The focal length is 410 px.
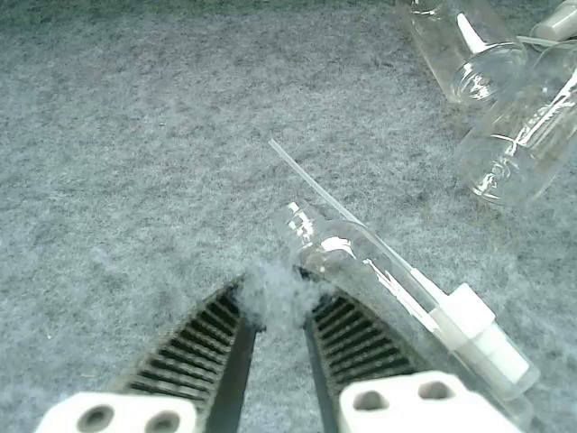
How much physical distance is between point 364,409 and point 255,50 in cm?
23.3

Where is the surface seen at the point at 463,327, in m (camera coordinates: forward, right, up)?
(0.157, 0.067, -0.043)

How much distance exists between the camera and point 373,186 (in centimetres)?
20.9

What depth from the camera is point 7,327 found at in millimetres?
180

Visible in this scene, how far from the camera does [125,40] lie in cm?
26.9

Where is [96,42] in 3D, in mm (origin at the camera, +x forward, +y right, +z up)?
(269, -127, 114)

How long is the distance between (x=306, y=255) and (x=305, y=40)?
15.2cm

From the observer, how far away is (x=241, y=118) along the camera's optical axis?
0.766 feet

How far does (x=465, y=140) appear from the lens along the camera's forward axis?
0.220 metres

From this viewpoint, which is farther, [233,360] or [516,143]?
[516,143]

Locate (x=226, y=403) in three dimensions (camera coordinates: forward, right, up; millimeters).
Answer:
(91, -14, -42)

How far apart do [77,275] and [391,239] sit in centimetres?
14.8

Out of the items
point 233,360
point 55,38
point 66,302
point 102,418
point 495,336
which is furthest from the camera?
point 55,38

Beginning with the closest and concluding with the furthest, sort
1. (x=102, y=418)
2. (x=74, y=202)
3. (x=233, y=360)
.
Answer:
(x=102, y=418) → (x=233, y=360) → (x=74, y=202)

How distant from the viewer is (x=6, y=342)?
0.579 feet

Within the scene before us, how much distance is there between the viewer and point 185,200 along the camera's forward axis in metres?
0.208

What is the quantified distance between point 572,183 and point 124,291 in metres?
0.225

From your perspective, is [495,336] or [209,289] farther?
[209,289]

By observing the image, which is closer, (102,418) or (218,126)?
(102,418)

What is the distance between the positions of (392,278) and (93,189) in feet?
0.516

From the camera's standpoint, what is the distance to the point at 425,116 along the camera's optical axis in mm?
230

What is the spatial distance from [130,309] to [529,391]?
17.0cm

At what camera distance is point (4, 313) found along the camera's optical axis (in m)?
0.183
